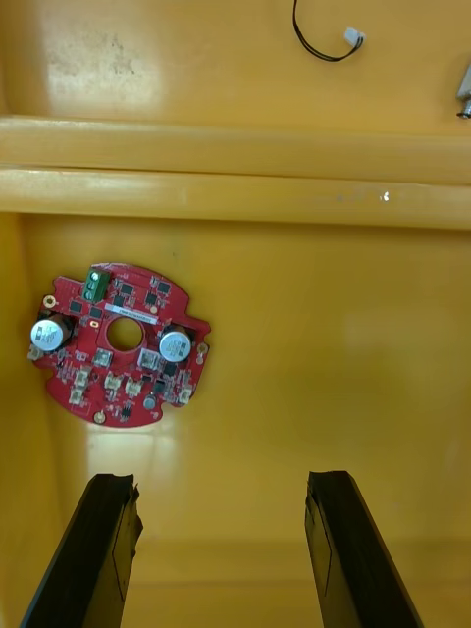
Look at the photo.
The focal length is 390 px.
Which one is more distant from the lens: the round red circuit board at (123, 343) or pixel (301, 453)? That's pixel (301, 453).
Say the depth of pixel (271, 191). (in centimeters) Depth: 13.1 cm.
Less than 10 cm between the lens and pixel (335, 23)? No.
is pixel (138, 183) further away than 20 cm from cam No.
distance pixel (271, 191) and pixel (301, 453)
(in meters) They're about 0.178 m apart.
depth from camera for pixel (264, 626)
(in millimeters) Depth: 265 mm.
